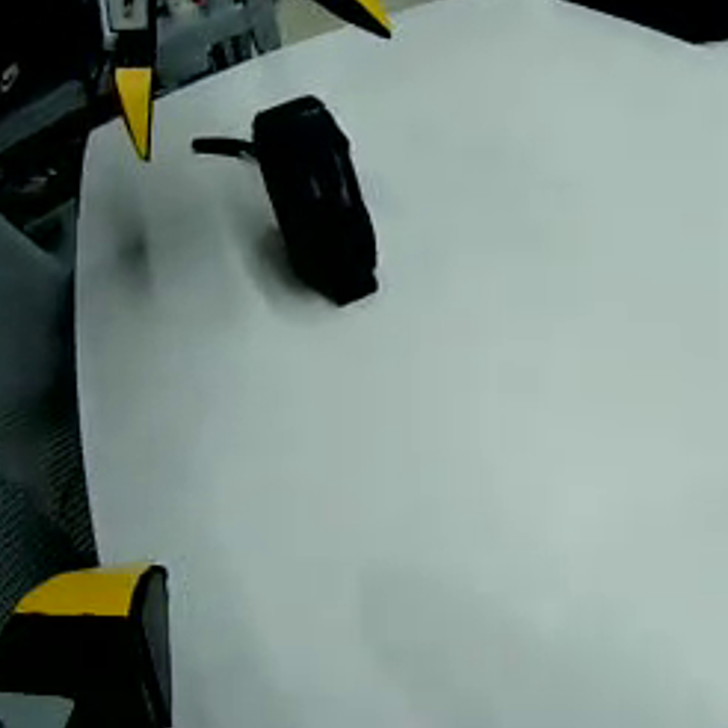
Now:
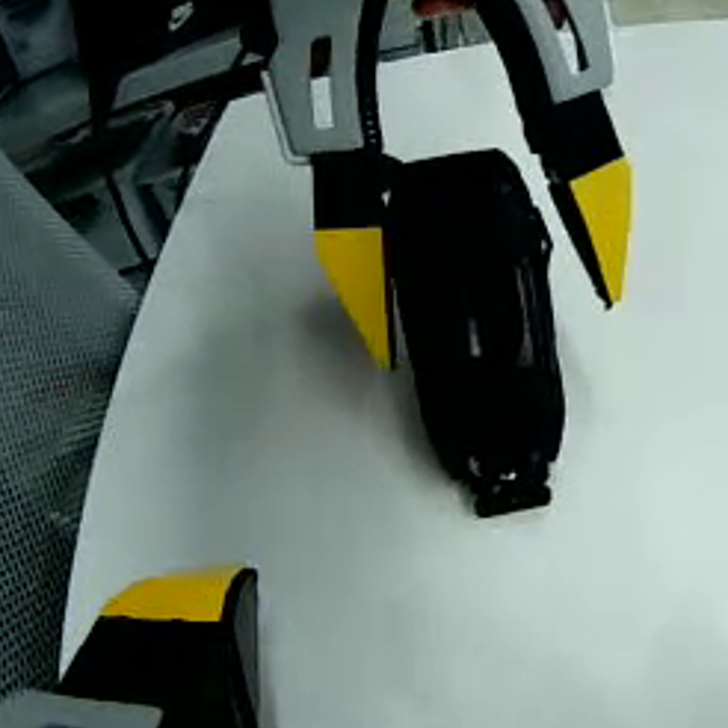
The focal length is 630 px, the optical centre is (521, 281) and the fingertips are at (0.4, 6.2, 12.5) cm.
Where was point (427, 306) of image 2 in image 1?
[283, 171]
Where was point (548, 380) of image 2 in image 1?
[362, 218]
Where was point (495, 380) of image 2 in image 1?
[330, 217]
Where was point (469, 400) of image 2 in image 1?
[315, 234]
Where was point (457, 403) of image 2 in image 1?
[308, 237]
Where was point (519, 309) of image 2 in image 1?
[337, 169]
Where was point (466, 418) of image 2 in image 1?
[320, 246]
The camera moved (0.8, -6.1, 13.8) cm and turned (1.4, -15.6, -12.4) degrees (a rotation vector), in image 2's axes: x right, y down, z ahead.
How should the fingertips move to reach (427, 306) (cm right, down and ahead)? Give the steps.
Same point in image 1: (283, 171)
Lens distortion: too large to triangulate
Estimated depth ≈ 17.1 cm
Right of the camera = (x - centre x) · depth / focal length = (427 - 521) · 17.1 / 630 = -2.6 cm
Down from the camera = (y - centre y) · depth / focal length = (306 - 281) · 17.1 / 630 = 0.7 cm
From the fingertips = (right, down, depth) - fingertips = (-2.6, 0.7, 17.1) - (0.4, 6.2, 12.5) = (-3.0, -5.5, 4.6) cm
Between the fingers? no
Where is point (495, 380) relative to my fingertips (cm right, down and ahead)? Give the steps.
Same point in image 1: (330, 217)
Lens distortion: small
With the camera's turn undone = (330, 217) rotated by (-1.4, 15.6, 12.4) degrees = (522, 215)
Parallax in y = 215 - 380 = -165 px
Pixels from centre = 215 - 281 = -66 px
Depth = (focal length · move down - pixels from centre · move ahead) / parallax = (630 · (-6.1) - (-66) · 13.8) / (-165) = (-3843 - (-910.8)) / (-165) = -2932.2 / (-165) = 17.8 cm
Right of the camera = (x - centre x) · depth / focal length = (495 - 521) · 17.8 / 630 = -0.7 cm
Down from the camera = (y - centre y) · depth / focal length = (380 - 281) · 17.8 / 630 = 2.8 cm
From the fingertips = (right, down, depth) - fingertips = (-0.7, 2.8, 17.8) - (0.4, 6.2, 12.5) = (-1.1, -3.4, 5.3) cm
Between the fingers? no
